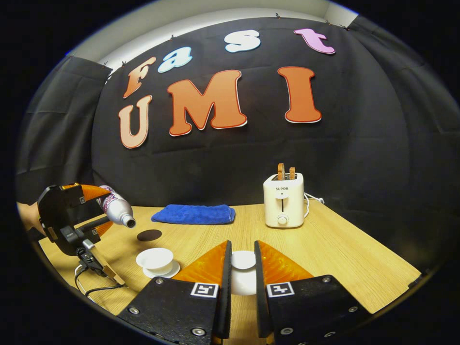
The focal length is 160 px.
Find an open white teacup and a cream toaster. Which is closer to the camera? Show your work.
Open white teacup: at (155, 259), depth: about 22.4 cm
Cream toaster: at (283, 199), depth: about 41.0 cm
Compare the depths: 22.4 < 41.0
Closer to the camera: open white teacup
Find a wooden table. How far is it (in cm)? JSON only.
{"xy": [341, 258], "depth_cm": 22.7}
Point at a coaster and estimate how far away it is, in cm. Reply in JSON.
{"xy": [149, 235], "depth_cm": 43.2}
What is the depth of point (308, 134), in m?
0.551
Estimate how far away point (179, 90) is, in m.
0.618
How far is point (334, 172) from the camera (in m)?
0.560
